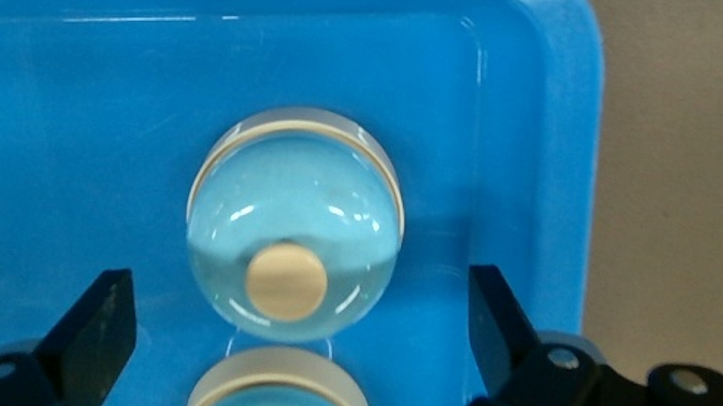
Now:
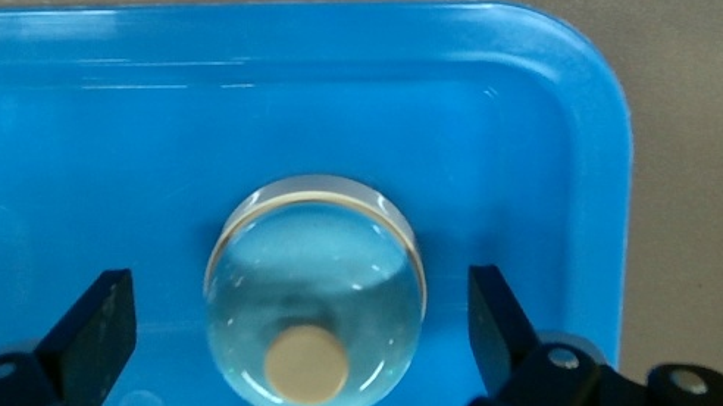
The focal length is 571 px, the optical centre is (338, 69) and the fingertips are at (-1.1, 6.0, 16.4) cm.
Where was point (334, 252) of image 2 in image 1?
[314, 177]
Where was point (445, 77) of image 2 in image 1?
[425, 7]
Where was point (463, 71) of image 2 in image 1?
[441, 0]
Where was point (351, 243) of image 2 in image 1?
[331, 169]
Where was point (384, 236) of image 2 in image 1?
[363, 163]
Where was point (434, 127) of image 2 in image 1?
[413, 60]
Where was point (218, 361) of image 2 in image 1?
[202, 287]
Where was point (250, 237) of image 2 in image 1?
[231, 164]
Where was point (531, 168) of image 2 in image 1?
[506, 99]
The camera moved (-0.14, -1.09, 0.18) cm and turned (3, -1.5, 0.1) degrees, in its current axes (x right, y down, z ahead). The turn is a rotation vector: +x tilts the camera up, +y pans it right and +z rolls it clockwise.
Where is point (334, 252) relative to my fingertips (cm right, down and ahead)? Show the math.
In image 1: (314, 177)
Lens distortion: small
Without the rotation = (314, 177) rotated by (-3, 1.5, -0.1) degrees = (329, 208)
Parallax in y = 208 - 252 = -44 px
Pixels from centre = 208 - 69 = 139 px
Depth = (focal length * move down - pixels from centre * move ahead) / parallax = (571 * (-1.09) - 139 * 0.18) / (-44) = (-622.39 - 25.02) / (-44) = -647.41 / (-44) = 14.7 cm
Right of the camera = (x - centre x) * depth / focal length = (334 - 338) * 14.7 / 571 = -0.1 cm
Down from the camera = (y - centre y) * depth / focal length = (252 - 69) * 14.7 / 571 = 4.7 cm
Offset = (right, down, depth) - fingertips = (-0.1, 4.7, 14.7) - (-1.1, 6.0, 16.4) = (1.0, -1.3, -1.7) cm
Would the fingertips close on that exact spot? maybe
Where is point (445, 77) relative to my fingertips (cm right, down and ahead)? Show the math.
In image 1: (425, 7)
Lens distortion: small
Without the rotation = (425, 7) rotated by (-3, 1.5, -0.1) degrees = (440, 37)
Parallax in y = 37 - 77 = -40 px
Pixels from centre = 37 - 69 = -32 px
Depth = (focal length * move down - pixels from centre * move ahead) / parallax = (571 * (-1.09) - (-32) * 0.18) / (-40) = (-622.39 - (-5.76)) / (-40) = -616.63 / (-40) = 15.4 cm
Right of the camera = (x - centre x) * depth / focal length = (445 - 338) * 15.4 / 571 = 2.9 cm
Down from the camera = (y - centre y) * depth / focal length = (77 - 69) * 15.4 / 571 = 0.2 cm
Offset = (right, down, depth) - fingertips = (2.9, 0.2, 15.4) - (-1.1, 6.0, 16.4) = (4.0, -5.8, -1.0) cm
Would the fingertips close on that exact spot? no
